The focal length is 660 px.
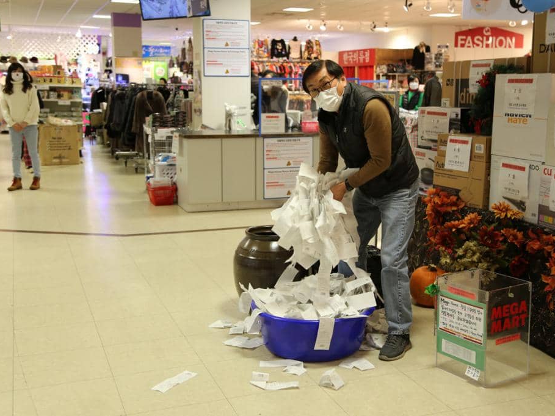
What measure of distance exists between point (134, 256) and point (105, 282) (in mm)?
726

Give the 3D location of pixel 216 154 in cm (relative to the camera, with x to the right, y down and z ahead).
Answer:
(-67, -59, 728)

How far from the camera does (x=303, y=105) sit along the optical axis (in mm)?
7905

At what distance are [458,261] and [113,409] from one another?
6.29ft

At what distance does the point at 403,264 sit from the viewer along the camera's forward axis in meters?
3.42

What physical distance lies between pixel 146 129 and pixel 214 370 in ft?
20.8

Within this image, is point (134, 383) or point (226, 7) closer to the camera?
point (134, 383)

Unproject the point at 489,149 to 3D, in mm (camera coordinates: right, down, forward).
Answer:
(1183, -328, 3668)

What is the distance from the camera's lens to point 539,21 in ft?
12.0

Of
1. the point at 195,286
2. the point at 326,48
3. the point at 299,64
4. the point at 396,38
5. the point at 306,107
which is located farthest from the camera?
the point at 326,48

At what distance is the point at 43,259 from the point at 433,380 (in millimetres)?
3503

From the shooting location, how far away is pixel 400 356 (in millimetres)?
3372

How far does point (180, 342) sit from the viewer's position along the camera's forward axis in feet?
11.8

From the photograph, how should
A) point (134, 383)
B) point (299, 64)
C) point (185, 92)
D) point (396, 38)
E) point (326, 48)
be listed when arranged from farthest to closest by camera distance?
1. point (326, 48)
2. point (396, 38)
3. point (299, 64)
4. point (185, 92)
5. point (134, 383)

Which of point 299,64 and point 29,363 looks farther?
point 299,64

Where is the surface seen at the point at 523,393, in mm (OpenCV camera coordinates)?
(1111, 837, 2975)

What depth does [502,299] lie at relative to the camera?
3067 millimetres

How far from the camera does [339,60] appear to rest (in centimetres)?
1988

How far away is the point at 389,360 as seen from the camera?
3.34 m

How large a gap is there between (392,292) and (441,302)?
29 centimetres

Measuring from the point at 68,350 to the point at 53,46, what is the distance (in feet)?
72.5

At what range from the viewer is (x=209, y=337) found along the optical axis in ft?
12.0

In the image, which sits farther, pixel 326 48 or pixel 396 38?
pixel 326 48
